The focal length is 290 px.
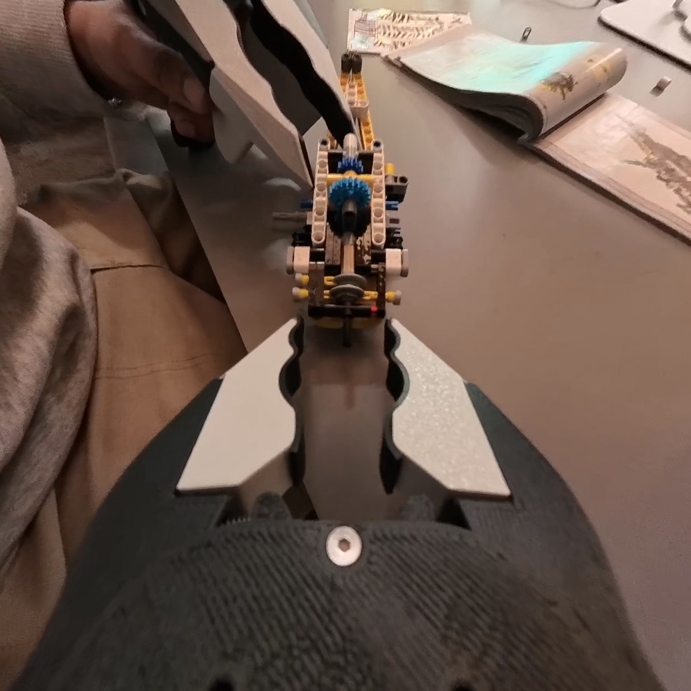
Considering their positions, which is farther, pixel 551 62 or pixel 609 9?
pixel 609 9

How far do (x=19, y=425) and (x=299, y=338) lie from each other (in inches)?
5.32

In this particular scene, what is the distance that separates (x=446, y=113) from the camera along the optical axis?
26.8 cm

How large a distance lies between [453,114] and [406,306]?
217 millimetres

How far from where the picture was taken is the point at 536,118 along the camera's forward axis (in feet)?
0.76

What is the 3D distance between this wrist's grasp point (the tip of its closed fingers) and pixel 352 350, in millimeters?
26

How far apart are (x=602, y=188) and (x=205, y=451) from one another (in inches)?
12.54

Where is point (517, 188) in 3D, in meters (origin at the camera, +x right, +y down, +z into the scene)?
(0.136, -0.124, 0.229)

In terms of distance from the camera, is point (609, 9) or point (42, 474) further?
point (609, 9)

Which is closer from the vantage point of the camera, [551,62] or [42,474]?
[42,474]

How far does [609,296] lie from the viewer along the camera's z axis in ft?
0.62

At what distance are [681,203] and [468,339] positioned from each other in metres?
0.21

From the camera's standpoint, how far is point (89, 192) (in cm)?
26.2

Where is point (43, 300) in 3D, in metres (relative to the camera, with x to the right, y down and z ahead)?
(-0.161, -0.024, 0.154)

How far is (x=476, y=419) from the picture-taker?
79mm

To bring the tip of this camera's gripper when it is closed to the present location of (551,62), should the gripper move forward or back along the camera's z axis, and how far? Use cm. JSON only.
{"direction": "forward", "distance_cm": 10.6}

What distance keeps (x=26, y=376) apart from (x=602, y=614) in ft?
0.70

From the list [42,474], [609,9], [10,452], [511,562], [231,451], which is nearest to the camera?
[511,562]

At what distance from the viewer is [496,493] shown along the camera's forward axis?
0.203ft

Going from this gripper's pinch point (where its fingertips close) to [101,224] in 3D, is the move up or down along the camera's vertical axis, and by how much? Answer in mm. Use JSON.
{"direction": "up", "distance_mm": 85}

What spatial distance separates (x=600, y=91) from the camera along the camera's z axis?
0.842 ft

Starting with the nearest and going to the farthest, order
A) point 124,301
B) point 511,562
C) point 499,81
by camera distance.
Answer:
point 511,562
point 124,301
point 499,81

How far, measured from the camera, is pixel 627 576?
0.13 meters

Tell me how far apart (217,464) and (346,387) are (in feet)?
0.33

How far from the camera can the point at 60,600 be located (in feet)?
0.15

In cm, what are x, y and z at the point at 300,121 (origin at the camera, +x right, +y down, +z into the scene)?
(-3.0, -14.9, 19.2)

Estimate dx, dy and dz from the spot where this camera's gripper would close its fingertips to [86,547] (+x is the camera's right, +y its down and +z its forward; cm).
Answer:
(-4.7, 5.1, -10.0)
